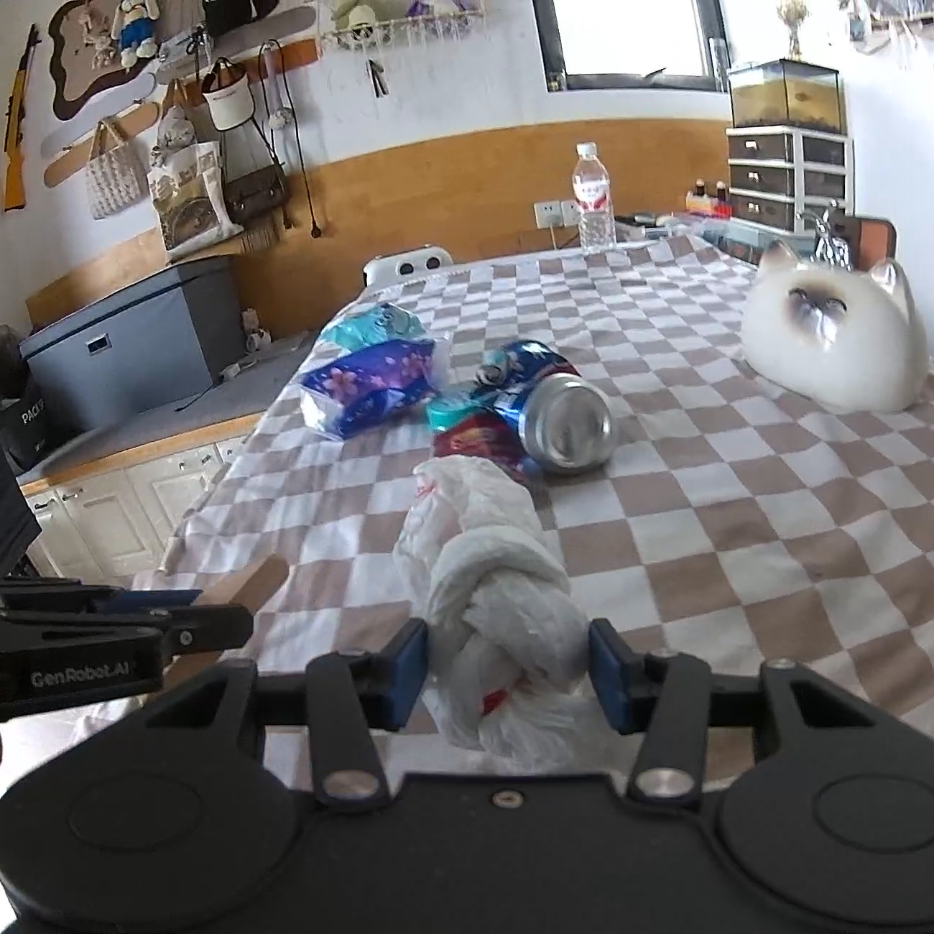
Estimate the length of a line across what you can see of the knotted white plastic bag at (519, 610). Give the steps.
True span ≈ 3.7 cm
Opposite edges: (430, 636), (572, 595)
Span in pixels = √((572 - 430)² + (636 - 595)²) = 148 px
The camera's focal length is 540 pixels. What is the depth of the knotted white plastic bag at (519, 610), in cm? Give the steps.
Distance from the camera = focal length × true span / span in pixels = 540 × 3.7 / 148 = 13.5 cm
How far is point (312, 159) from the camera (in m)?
1.322
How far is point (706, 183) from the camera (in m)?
1.452
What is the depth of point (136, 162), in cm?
118.5
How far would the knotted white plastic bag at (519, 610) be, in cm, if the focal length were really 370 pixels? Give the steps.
Distance from the camera = focal length × true span / span in pixels = 370 × 3.7 / 148 = 9.2 cm
